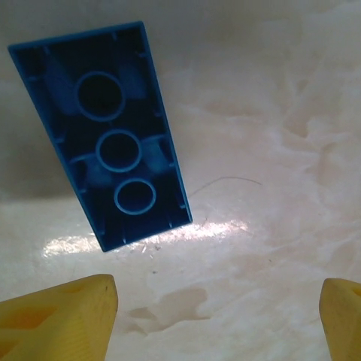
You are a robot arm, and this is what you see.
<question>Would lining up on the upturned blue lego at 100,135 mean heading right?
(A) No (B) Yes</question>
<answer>A</answer>
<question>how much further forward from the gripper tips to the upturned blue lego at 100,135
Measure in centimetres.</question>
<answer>1.3 cm.</answer>
